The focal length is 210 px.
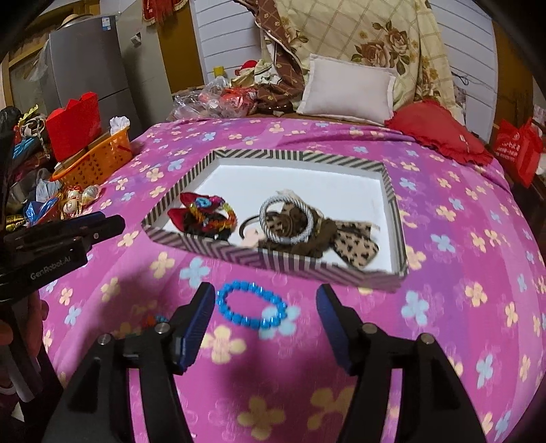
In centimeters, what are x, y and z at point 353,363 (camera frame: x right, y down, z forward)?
(3.3, 4.8, 6.0)

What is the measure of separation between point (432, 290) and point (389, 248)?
76 mm

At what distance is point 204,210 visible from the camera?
269 millimetres

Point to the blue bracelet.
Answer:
[252,309]

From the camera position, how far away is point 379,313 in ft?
0.555

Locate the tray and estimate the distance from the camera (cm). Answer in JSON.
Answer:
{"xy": [259, 260], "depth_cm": 20.9}

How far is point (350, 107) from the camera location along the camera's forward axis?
0.662 metres

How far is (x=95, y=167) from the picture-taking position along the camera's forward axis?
0.462 meters

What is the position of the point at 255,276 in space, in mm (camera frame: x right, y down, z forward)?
(-9, 47, 220)

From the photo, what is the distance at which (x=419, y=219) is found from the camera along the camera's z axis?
0.247 meters

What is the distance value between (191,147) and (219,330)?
520 millimetres

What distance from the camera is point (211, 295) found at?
0.358 feet

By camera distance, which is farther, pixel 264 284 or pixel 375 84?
pixel 375 84

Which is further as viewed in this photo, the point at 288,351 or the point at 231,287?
the point at 231,287

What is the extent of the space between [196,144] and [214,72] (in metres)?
0.806

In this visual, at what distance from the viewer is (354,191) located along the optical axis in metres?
0.303

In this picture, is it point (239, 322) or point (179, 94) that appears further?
point (179, 94)

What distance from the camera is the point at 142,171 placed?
48.3 cm

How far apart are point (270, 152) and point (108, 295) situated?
1.151 ft
